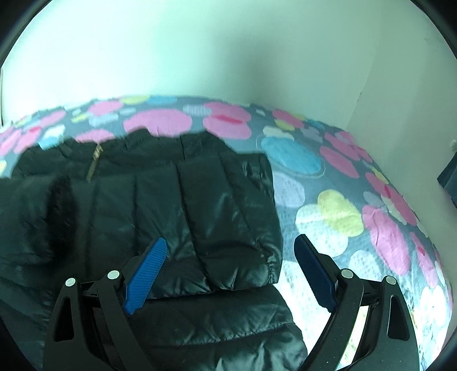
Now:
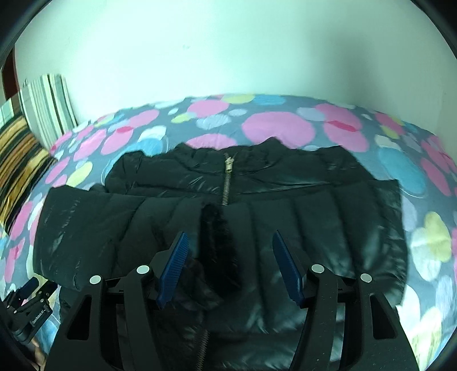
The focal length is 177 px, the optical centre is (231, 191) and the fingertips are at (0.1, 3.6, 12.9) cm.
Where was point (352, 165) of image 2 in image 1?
[213, 145]
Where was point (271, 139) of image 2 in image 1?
[140, 130]
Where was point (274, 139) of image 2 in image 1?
[143, 129]
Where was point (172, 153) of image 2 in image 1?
[59, 145]
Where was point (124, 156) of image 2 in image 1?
[25, 151]
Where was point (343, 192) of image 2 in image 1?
[187, 164]
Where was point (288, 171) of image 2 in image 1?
[144, 153]
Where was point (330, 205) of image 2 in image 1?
[171, 176]
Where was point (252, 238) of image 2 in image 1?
[91, 207]
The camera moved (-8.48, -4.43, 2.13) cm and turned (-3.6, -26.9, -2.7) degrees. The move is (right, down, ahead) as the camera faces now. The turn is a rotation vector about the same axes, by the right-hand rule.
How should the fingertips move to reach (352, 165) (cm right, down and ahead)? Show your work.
Match in image 1: (213, 145)
Lens distortion: too large to triangulate
Depth by eye ≈ 21.2 cm
Right of the camera ≈ 17.6 cm
Down from the camera ≈ -3.8 cm
Offset = (right, down, depth) - fingertips = (17.6, -3.8, 21.2) - (0.1, 3.6, 12.9) = (17.5, -7.4, 8.3) cm
Would closing now pinch that exact spot? no
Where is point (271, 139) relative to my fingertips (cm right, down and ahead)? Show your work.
Match in image 1: (140, 130)
Lens distortion: too large to triangulate
Depth by eye ≈ 26.2 cm
Right of the camera ≈ 6.2 cm
Down from the camera ≈ -8.1 cm
Offset = (right, down, depth) - fingertips = (6.2, -8.1, 26.2) - (0.1, 3.6, 12.9) = (6.1, -11.7, 13.3) cm
Would closing now pinch that exact spot? no
